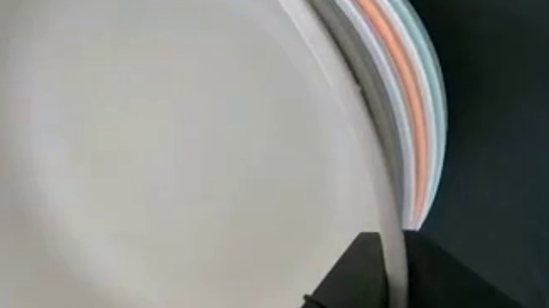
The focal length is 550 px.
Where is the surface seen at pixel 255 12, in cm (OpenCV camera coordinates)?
(-0.4, -3.3, 12.9)

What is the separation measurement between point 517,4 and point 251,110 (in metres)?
0.143

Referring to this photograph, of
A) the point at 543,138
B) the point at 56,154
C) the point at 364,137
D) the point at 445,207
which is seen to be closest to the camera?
the point at 364,137

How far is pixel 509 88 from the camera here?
0.758 ft

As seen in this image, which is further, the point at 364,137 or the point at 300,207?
the point at 300,207

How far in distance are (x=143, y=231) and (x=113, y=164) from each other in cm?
2.2

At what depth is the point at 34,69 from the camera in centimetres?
16.5

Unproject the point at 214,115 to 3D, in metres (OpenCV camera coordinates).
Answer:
(-0.015, -0.010, 0.148)

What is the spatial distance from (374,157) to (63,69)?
111 mm

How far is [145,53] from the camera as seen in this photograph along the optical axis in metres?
0.151

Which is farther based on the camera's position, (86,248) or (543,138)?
(543,138)

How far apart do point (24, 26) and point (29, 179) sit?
4.7 centimetres

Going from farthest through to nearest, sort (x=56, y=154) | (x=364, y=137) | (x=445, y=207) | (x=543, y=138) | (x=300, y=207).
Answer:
(x=445, y=207), (x=543, y=138), (x=56, y=154), (x=300, y=207), (x=364, y=137)

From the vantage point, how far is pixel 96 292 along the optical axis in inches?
6.88

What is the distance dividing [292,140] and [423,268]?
6.2cm

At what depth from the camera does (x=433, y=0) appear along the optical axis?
23.5 cm

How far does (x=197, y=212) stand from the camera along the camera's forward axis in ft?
0.525

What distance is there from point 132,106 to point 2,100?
1.63 inches

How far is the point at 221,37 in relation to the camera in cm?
13.8

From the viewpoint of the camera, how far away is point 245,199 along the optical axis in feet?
0.496

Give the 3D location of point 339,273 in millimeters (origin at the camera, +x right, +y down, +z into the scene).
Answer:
(10, 18, 82)

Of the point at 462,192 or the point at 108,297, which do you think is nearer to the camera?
the point at 108,297

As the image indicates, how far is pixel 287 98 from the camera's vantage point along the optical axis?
0.443 feet
